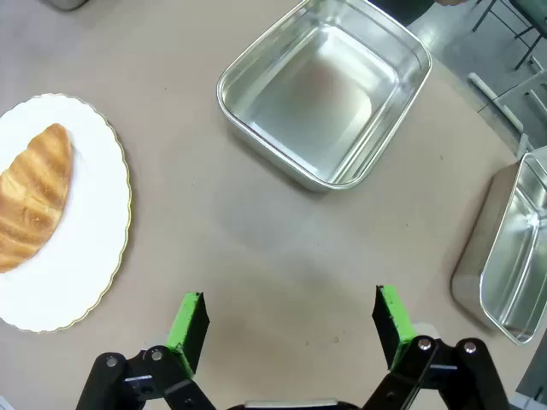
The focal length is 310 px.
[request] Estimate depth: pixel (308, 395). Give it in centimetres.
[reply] 24.0cm
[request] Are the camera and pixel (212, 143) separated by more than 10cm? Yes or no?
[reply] yes
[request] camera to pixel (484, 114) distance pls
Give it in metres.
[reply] 1.383m
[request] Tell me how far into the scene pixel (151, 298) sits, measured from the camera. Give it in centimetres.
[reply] 23.6cm
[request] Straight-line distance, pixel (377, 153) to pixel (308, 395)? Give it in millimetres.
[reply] 213mm
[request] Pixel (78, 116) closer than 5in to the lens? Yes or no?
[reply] no
